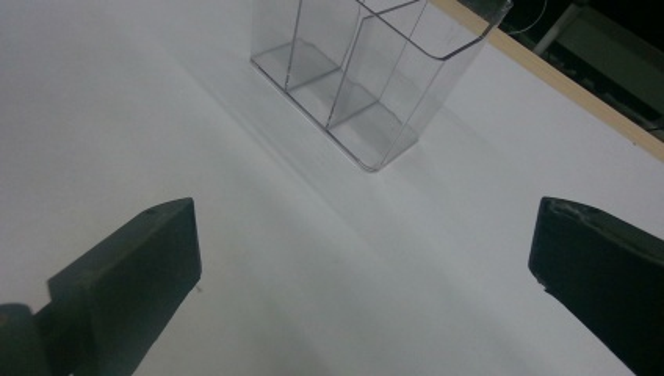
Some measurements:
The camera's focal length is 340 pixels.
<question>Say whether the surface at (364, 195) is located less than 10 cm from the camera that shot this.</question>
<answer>Nope</answer>
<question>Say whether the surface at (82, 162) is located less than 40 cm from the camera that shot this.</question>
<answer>Yep</answer>
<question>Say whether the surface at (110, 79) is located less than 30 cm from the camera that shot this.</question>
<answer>Yep</answer>
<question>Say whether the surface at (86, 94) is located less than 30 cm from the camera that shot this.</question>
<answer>Yep</answer>
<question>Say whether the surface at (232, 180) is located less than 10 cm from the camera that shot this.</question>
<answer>Nope</answer>
